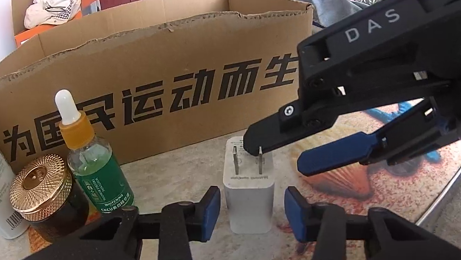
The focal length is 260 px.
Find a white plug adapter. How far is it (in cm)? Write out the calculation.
Location: (249, 200)
Edge pixels: (223, 185), (274, 185)
Span in pixels = 274 - 223 = 51 px
Physical span ≈ 2.4 cm
Depth = focal length × physical span / span in pixels = 260 × 2.4 / 51 = 12.2 cm
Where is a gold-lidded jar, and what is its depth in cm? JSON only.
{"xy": [43, 186], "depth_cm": 12.9}
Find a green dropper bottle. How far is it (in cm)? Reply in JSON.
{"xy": [94, 165], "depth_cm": 13.4}
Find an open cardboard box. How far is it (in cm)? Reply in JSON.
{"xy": [153, 61], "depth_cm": 16.8}
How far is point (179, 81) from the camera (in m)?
0.186
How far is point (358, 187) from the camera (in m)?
0.187
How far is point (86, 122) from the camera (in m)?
0.129
